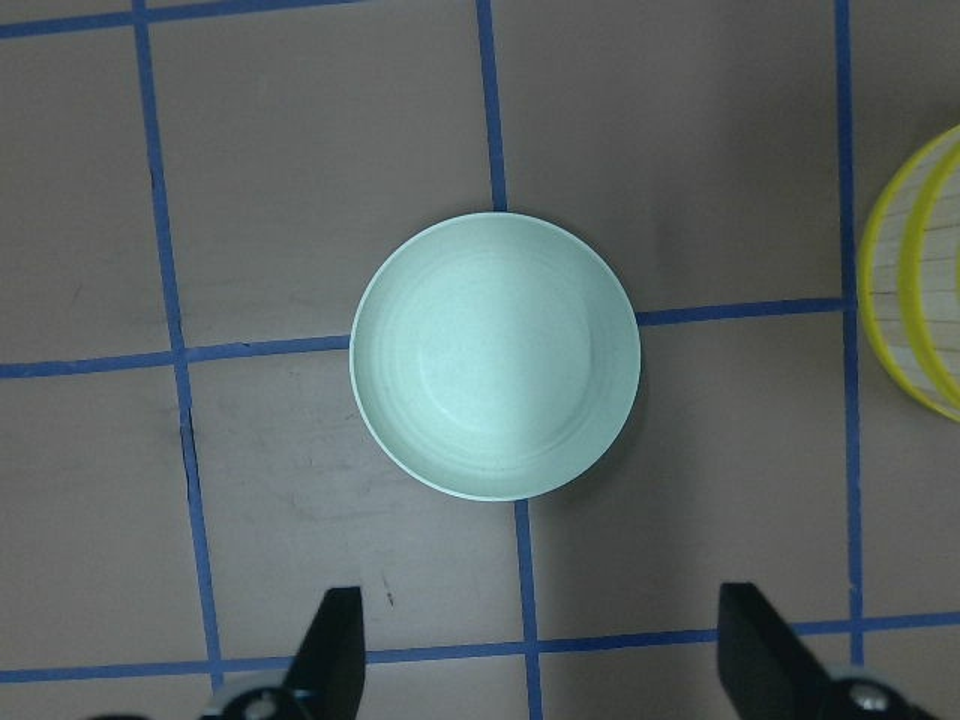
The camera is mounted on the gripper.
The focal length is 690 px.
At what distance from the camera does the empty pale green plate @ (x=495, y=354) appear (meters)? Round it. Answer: 0.50 m
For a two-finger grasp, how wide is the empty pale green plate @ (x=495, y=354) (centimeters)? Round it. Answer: 20 cm
